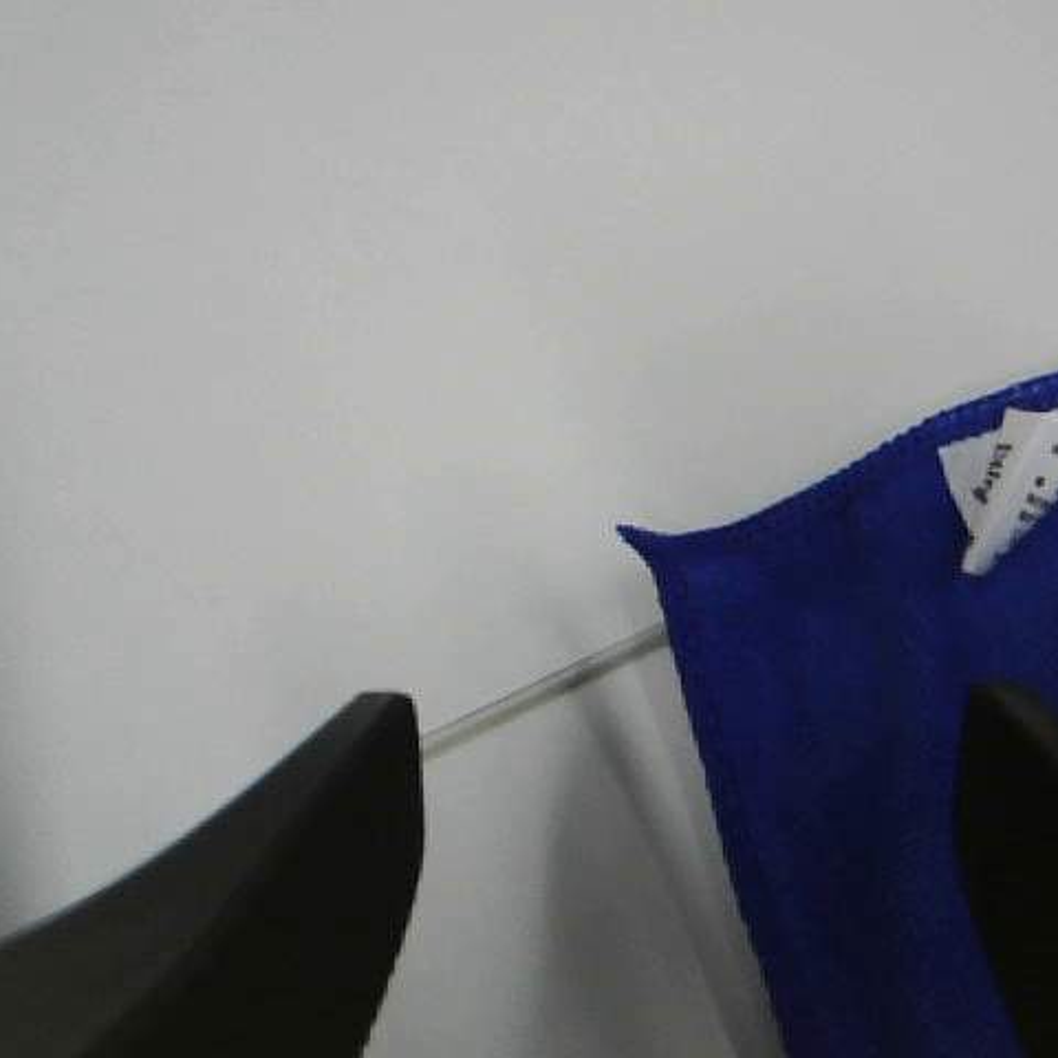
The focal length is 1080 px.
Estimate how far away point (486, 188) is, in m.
0.255
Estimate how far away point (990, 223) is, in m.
0.217
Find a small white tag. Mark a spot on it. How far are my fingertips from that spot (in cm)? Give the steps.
Where the fingertips would meet: at (683, 767), depth ~ 12.1 cm
Small white tag: at (1008, 472), depth ~ 16.8 cm
Ahead = object depth - fingertip depth = 16.8 - 12.1 = 4.7 cm
Right of the fingertips ~ 5.0 cm
Down from the fingertips ~ -3.3 cm
Distance = sqrt(ahead**2 + right**2 + down**2) = sqrt(4.7**2 + 5.0**2 + (-3.3)**2) = 7.6 cm
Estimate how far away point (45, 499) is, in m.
0.235
